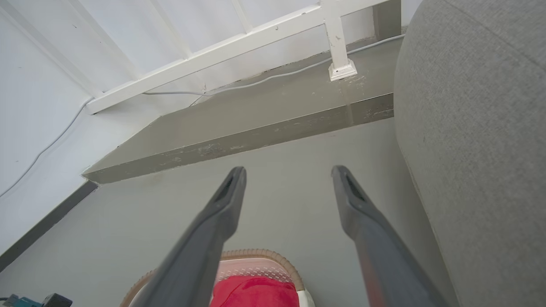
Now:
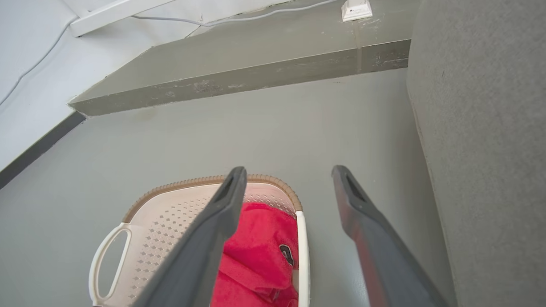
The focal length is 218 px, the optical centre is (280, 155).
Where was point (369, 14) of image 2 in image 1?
[354, 72]
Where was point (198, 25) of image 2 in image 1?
[201, 95]
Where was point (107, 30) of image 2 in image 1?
[120, 106]
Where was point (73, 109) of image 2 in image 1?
[86, 179]
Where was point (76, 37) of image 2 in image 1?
[92, 114]
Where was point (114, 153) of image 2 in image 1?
[122, 221]
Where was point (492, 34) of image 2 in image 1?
[459, 110]
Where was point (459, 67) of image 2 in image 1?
[436, 135]
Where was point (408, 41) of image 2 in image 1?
[391, 94]
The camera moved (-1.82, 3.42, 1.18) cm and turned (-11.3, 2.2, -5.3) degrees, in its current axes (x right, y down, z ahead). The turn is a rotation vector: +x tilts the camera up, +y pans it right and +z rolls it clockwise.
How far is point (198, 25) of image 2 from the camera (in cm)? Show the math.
In image 1: (201, 95)
Lens distortion: small
Corrected for the turn = (201, 95) rotated by (11.3, -2.2, 5.3) degrees = (193, 36)
Shift in y = 36 − 25 = 11 px
Pixels from centre = 36 − 155 = -119 px
Depth = (focal length × move down − pixels from centre × move ahead) / shift = (218 × 3.42 − (-119) × 1.18) / 11 = (745.56 − (-140.42)) / 11 = 885.98 / 11 = 80.5 cm
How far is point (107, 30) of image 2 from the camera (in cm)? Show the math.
In image 1: (120, 106)
Lens distortion: too large to triangulate
Estimated depth ≈ 71.9 cm
